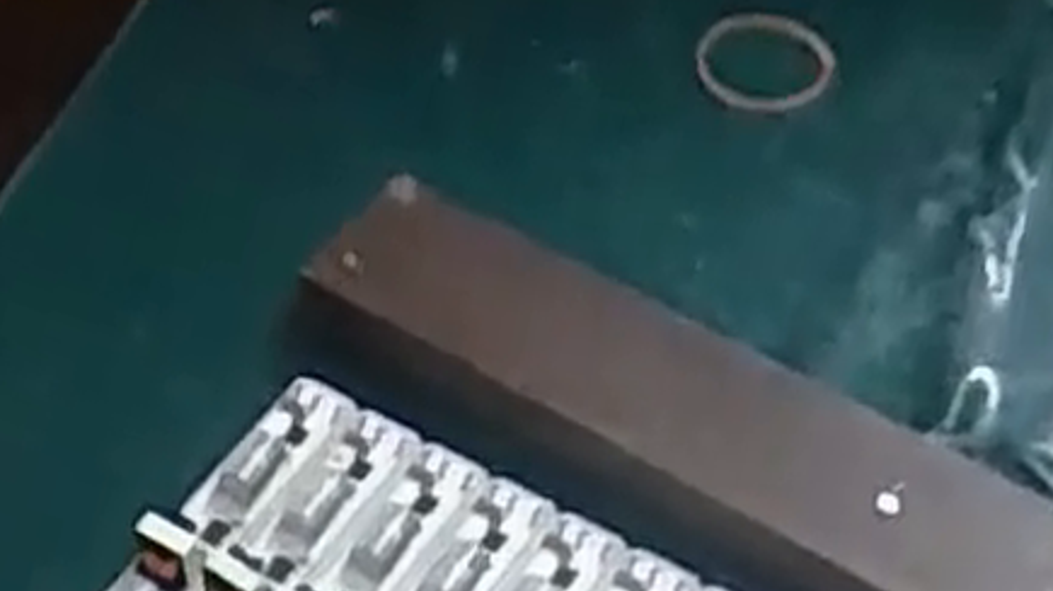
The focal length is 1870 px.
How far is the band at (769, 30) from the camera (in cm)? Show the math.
Edges: (692, 63), (838, 63)
Real size ~ 3.2 cm
Size in pixels = 838 - 692 = 146 px
Distance from the camera = focal length * real size / size in pixels = 1870 * 3.2 / 146 = 41.0 cm
